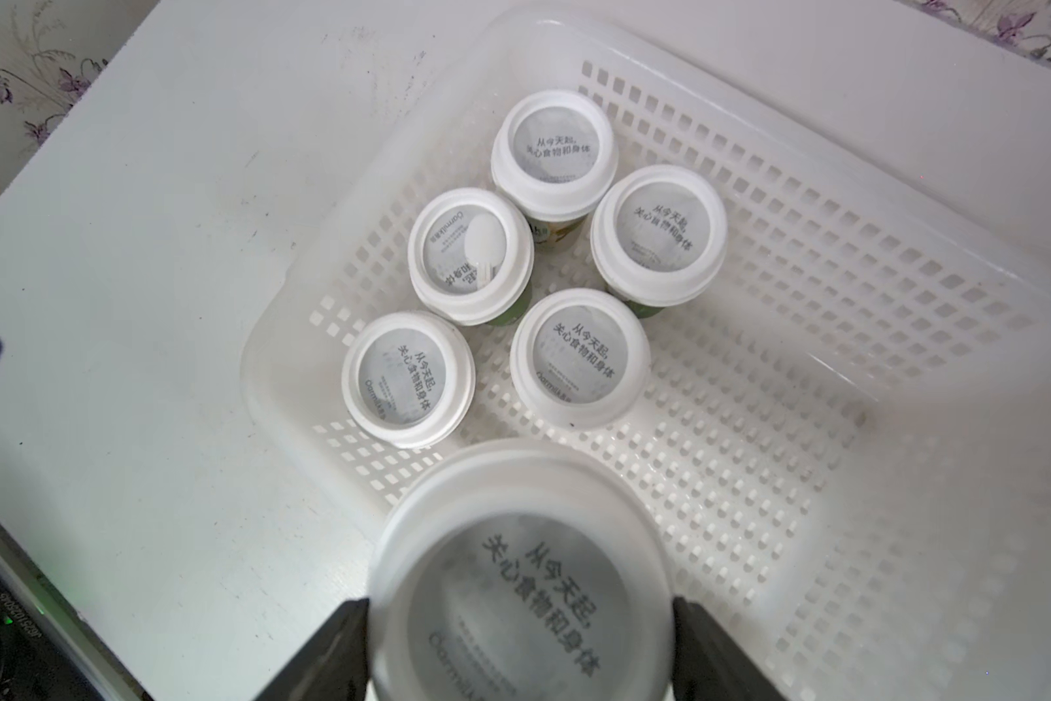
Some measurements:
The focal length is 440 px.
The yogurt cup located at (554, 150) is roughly 67 mm across.
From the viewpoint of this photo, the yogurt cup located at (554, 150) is 247 mm away.
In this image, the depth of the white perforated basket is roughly 274 mm.
